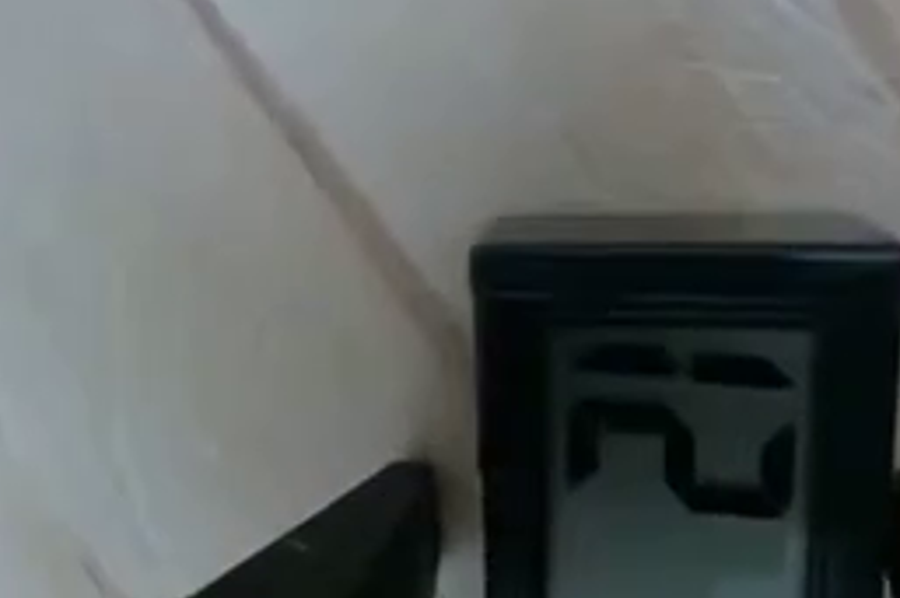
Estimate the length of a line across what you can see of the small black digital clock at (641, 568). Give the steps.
Actual size ≈ 3.5 cm
Endpoints: (488, 568), (884, 568)
Apparent size = 884 - 488 = 396 px
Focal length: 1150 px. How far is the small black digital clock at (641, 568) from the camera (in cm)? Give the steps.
Distance from the camera = focal length * actual size / apparent size = 1150 * 3.5 / 396 = 10.2 cm
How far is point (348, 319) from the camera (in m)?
0.10
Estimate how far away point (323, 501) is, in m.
0.11
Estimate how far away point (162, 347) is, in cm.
10.4
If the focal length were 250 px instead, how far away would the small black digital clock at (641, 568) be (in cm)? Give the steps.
Distance from the camera = focal length * actual size / apparent size = 250 * 3.5 / 396 = 2.2 cm
